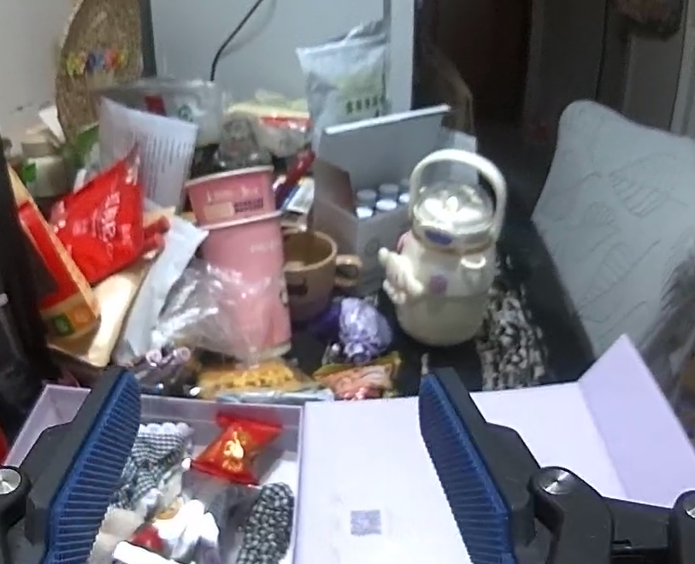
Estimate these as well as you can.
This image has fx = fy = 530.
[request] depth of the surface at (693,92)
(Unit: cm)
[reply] Approx. 146.6 cm.
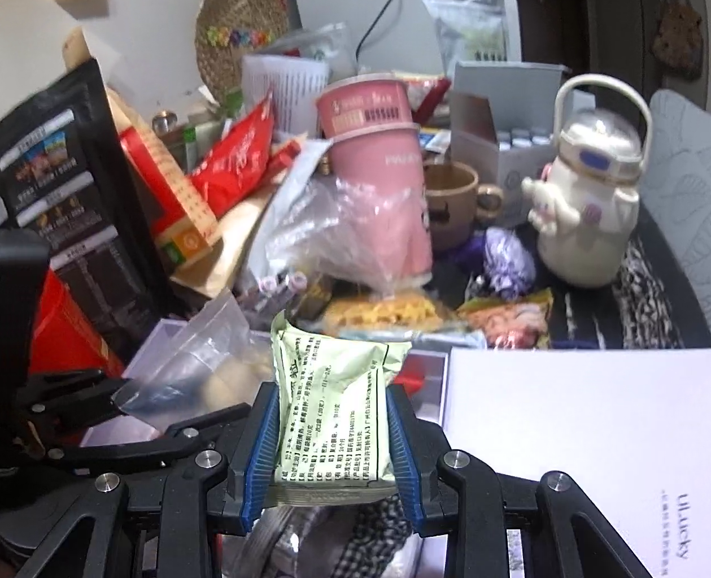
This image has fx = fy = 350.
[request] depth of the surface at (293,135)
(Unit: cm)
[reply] Approx. 34.1 cm.
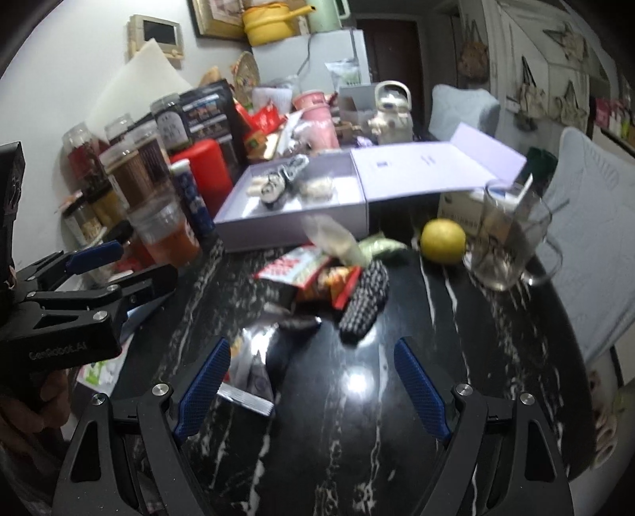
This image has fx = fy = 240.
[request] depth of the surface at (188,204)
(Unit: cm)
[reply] Approx. 37.0 cm.
